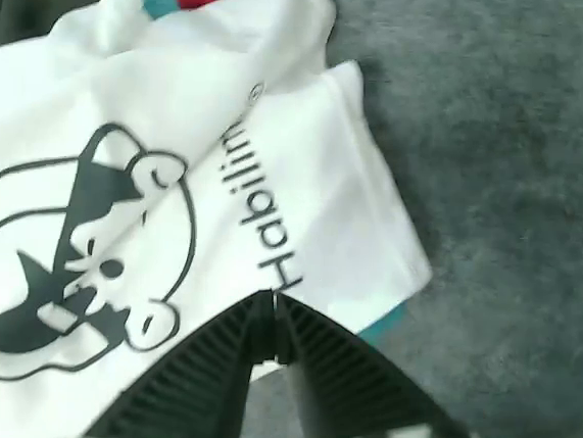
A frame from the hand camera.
Is the dark garment at x=28, y=12 less than 33 centimeters out from the lens? (Y/N) Answer: Y
If you measured from the camera, would the white shirt at x=182, y=182 or the spot at x=493, y=297 be closer? Answer: the white shirt at x=182, y=182
Who's farther from the camera here, the spot at x=265, y=315 or the spot at x=441, y=247? Answer: the spot at x=441, y=247
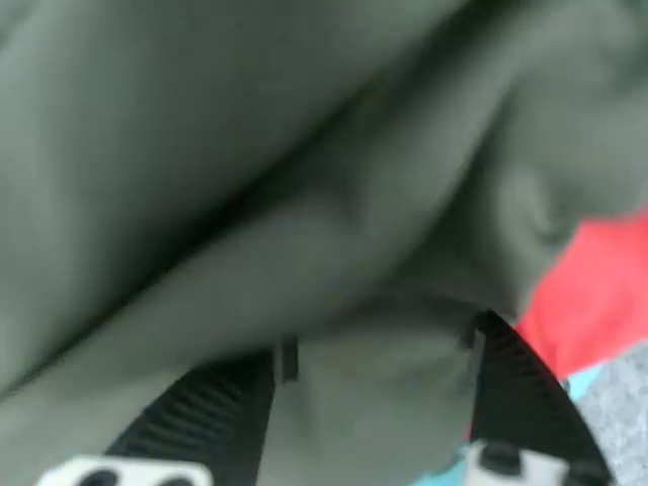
Is the spot at x=90, y=468 less than 20 centimeters out from the lens? (Y/N) Answer: Y
If you measured from the camera, would the spot at x=628, y=392 or the spot at x=118, y=448 be closer? Answer: the spot at x=118, y=448
Who's farther from the camera here, the spot at x=612, y=373 or the spot at x=197, y=378? Answer: the spot at x=612, y=373
